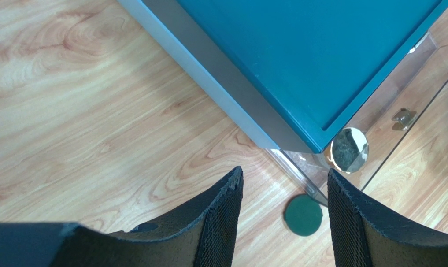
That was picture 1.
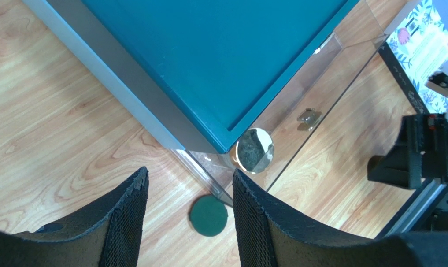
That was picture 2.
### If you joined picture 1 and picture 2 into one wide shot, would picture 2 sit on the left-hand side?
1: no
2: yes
1

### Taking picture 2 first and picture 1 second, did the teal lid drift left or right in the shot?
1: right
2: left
1

